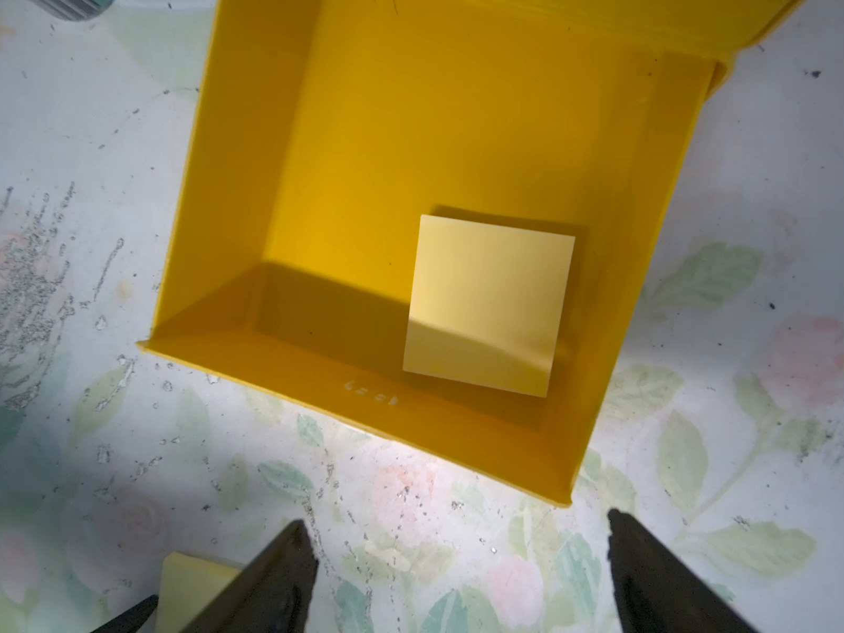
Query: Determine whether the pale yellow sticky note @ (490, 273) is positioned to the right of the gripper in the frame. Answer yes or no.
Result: yes
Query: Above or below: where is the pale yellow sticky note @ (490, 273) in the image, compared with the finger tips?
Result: above
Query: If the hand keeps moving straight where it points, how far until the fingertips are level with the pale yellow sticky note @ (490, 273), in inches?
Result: ~4.4in
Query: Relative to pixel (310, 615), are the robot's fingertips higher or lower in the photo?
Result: higher
